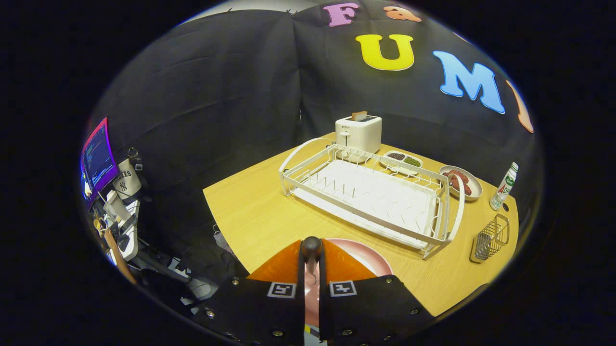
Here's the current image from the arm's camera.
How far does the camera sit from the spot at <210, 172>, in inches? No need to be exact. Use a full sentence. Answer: The camera is separated from the spot at <210, 172> by 30 in.
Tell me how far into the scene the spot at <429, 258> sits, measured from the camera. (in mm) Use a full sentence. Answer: The spot at <429, 258> has a depth from the camera of 198 mm.
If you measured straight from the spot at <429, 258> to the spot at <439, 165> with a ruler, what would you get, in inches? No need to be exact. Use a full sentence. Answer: Between the spot at <429, 258> and the spot at <439, 165>, the distance is 20 in.
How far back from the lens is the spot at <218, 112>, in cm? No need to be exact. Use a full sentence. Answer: The range from the camera to the spot at <218, 112> is 65 cm.
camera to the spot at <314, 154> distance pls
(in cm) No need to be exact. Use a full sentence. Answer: The spot at <314, 154> appears at a camera distance of 61 cm.
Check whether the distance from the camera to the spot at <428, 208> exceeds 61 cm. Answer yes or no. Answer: no
